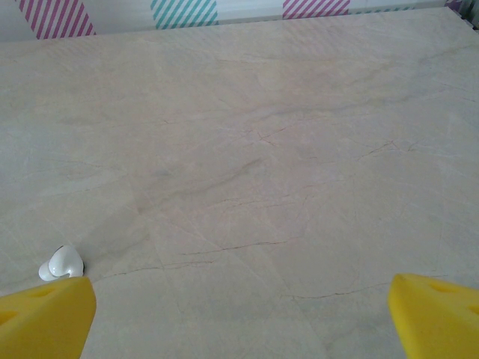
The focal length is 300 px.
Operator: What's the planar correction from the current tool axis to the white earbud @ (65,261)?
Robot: It's 0.100 m left and 0.044 m down.
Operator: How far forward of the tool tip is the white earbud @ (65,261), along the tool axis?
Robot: I'd say 0.062 m.
